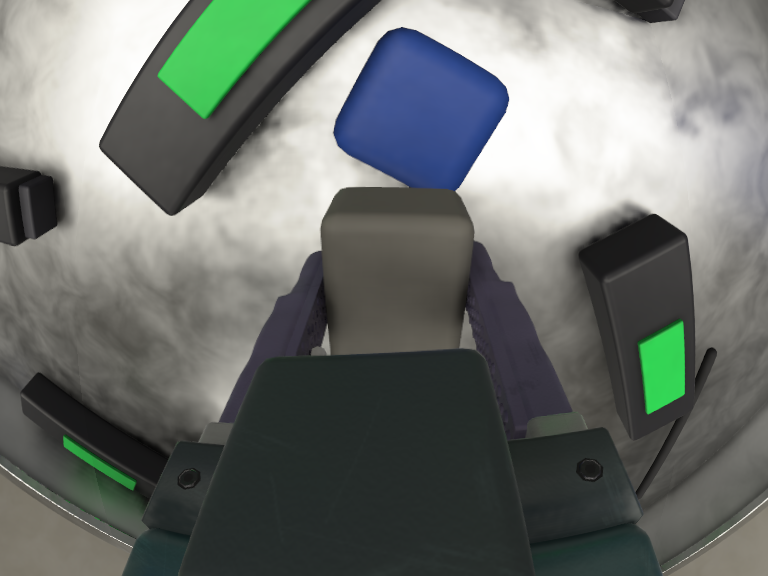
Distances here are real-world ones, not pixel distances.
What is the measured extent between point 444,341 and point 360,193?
0.061 metres

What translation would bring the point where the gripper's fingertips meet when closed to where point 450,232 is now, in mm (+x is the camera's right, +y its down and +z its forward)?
(15, -6, -50)

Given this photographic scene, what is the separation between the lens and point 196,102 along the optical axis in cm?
18.6

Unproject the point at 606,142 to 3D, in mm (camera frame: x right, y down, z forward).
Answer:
(161, -105, 240)

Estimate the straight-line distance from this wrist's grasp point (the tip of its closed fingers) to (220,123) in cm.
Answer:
13.3

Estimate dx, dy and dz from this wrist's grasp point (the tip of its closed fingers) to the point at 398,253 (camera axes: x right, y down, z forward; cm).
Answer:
(-0.1, 0.0, -4.6)

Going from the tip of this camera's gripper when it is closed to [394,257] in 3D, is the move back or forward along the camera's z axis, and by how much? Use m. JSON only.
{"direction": "back", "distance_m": 0.045}

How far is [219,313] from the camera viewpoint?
12.73 inches

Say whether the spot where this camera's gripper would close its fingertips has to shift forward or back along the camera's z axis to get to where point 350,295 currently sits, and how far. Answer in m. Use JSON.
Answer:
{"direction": "back", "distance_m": 0.037}

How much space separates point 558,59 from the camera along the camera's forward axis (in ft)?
0.704

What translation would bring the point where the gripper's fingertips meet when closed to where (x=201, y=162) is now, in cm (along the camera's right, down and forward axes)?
(-11.4, -6.4, 4.2)

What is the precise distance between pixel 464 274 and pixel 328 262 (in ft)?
0.145

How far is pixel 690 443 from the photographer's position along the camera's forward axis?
16.32 inches

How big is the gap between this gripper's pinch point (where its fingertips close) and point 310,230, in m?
0.133

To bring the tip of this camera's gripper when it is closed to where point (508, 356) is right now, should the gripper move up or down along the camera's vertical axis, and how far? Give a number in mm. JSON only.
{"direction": "down", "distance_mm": 28}

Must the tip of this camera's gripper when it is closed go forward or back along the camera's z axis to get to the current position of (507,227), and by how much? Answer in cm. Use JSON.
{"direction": "forward", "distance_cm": 10.9}

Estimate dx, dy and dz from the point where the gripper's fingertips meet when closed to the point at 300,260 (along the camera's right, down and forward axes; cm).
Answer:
(-6.9, -1.0, 12.8)

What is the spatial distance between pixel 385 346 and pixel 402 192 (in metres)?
0.056

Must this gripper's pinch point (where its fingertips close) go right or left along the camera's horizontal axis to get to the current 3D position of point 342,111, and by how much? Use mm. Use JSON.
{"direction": "left", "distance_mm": 30}

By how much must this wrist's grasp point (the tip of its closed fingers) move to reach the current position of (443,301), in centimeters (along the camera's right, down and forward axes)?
(1.5, 1.5, -3.8)
